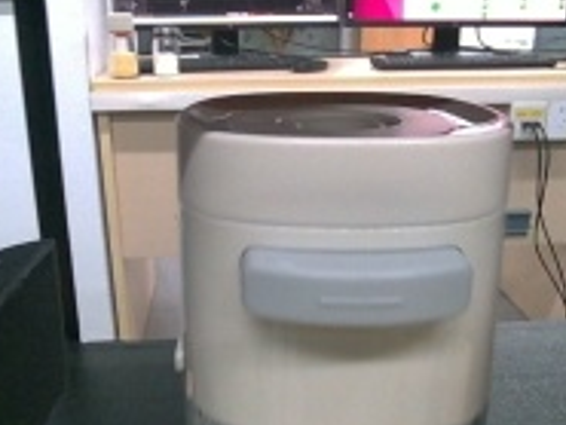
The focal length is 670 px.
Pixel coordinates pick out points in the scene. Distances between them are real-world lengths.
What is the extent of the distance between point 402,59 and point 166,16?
0.63 metres

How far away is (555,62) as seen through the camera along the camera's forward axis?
1.72m

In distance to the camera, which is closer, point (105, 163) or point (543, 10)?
point (105, 163)

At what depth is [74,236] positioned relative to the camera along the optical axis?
5.046 ft

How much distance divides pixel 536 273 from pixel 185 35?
3.641 ft

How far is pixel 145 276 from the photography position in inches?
64.55

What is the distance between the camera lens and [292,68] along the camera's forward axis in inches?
64.67

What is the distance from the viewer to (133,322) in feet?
5.47

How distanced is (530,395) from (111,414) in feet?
0.52

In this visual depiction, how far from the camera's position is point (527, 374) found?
26.8 centimetres

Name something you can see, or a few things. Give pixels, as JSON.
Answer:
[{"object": "jar", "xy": [341, 337]}]

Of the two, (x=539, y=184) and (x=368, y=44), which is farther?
(x=368, y=44)

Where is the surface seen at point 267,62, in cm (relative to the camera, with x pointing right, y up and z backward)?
(-4.0, 37.1, -166.3)

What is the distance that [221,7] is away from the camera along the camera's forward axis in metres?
1.79

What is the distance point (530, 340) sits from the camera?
29.4cm

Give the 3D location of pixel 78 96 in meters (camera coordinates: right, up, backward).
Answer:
(-0.452, 0.255, -1.454)

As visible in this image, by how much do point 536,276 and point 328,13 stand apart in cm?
89.1
